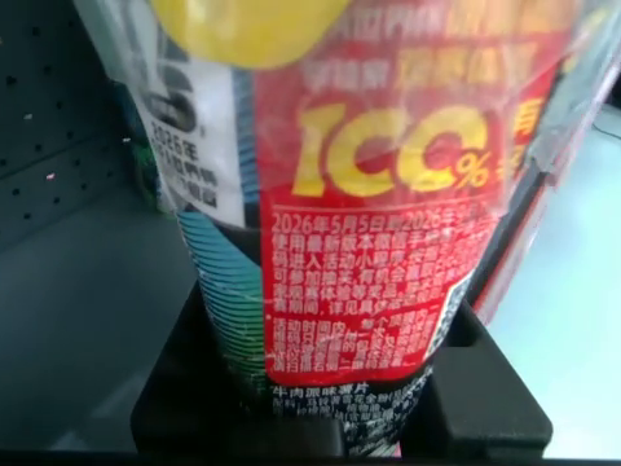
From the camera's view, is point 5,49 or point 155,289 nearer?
point 5,49

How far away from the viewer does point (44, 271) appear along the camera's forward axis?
0.297 meters

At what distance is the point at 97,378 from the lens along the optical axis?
0.822 ft

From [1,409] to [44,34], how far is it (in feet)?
0.753

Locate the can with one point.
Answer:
(359, 246)

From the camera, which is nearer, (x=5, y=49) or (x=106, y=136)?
(x=5, y=49)

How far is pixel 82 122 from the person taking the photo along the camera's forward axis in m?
0.310

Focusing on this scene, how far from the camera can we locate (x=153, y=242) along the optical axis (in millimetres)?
333

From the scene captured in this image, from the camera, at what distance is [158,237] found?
33.8 cm

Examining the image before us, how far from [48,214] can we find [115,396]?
0.164 metres

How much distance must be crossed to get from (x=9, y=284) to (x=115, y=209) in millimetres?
100

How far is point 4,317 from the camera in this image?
0.267 m

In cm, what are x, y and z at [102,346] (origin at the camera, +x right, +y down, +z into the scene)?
(-13.5, 7.4, 26.6)

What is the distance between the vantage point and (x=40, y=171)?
299mm

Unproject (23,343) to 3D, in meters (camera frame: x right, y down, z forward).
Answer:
(-0.183, 0.071, 0.257)

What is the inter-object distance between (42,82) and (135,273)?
0.475 feet

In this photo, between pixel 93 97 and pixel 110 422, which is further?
pixel 93 97

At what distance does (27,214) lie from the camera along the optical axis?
30.7 centimetres
